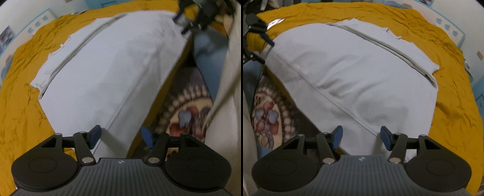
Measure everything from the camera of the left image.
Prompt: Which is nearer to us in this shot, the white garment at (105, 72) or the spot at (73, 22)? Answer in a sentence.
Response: The white garment at (105, 72) is the nearer one.

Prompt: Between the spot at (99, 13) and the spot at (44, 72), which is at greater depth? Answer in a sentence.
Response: The spot at (99, 13) is the farther one.

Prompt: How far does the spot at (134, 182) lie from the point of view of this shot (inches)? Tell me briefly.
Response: 1.7 in, roughly.

